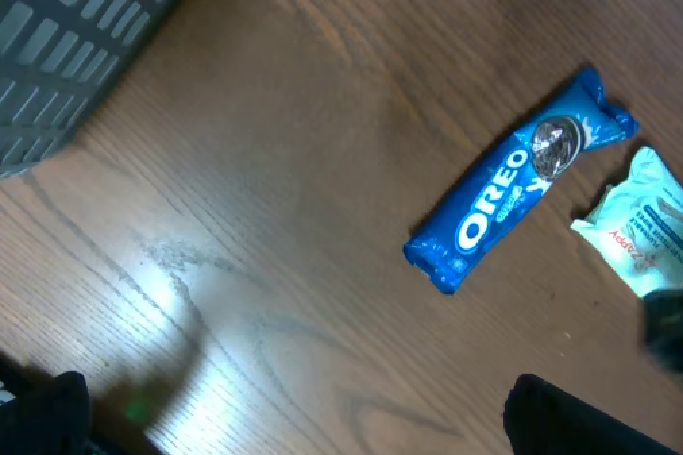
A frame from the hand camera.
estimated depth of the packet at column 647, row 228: 361 mm.
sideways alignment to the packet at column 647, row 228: Right 294 mm.
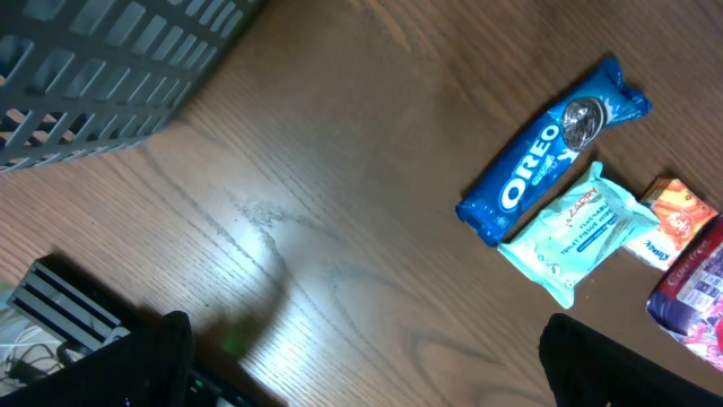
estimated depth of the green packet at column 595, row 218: 322 mm.
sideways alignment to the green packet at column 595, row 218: Right 205 mm.
